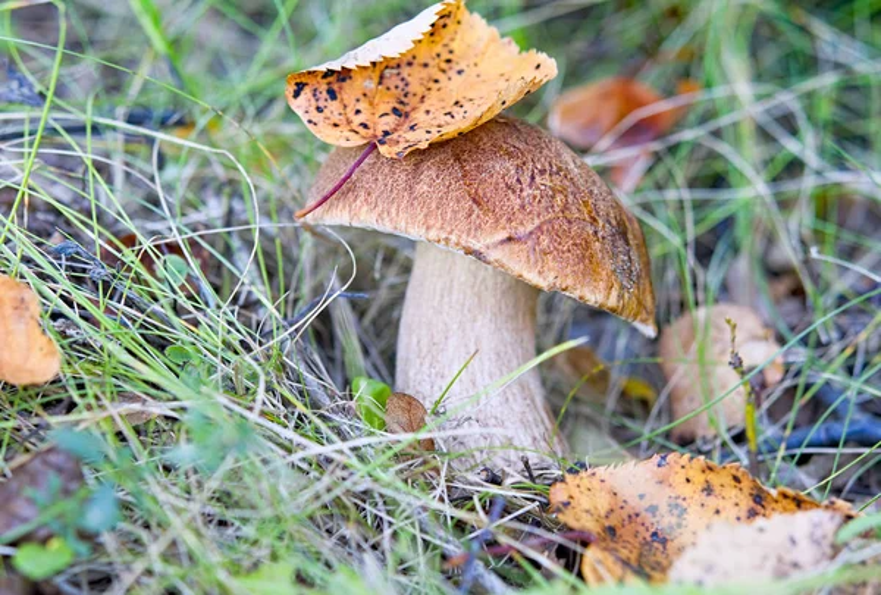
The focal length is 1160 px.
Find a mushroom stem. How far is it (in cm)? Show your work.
Location: (499, 348)
Edges: (426, 243), (520, 472)
Span in pixels = √((520 − 426)² + (472 − 243)²) = 248 px
Real span ≈ 6.2 cm
Distance from the camera = focal length × real span ÷ span in pixels = 1160 × 6.2 ÷ 248 = 29.0 cm
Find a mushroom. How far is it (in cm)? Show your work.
Location: (494, 271)
Edges: (467, 135), (535, 464)
Span in pixels = √((535 − 467)² + (464 − 135)²) = 336 px
Real span ≈ 7.7 cm
Distance from the camera = focal length × real span ÷ span in pixels = 1160 × 7.7 ÷ 336 = 26.6 cm
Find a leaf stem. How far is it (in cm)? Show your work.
Location: (338, 184)
Edges: (297, 218), (375, 146)
Span in pixels = √((375 − 297)² + (218 − 146)²) = 106 px
Real span ≈ 2.5 cm
Distance from the camera = focal length × real span ÷ span in pixels = 1160 × 2.5 ÷ 106 = 27.4 cm
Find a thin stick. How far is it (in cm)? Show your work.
Location: (749, 403)
Edges: (730, 319), (758, 475)
Span in pixels = √((758 − 730)² + (475 − 319)²) = 158 px
Real span ≈ 3.8 cm
Distance from the camera = focal length × real span ÷ span in pixels = 1160 × 3.8 ÷ 158 = 27.9 cm
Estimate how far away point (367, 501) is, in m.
0.24
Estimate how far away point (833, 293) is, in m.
0.35
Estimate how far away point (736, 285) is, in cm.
38.4
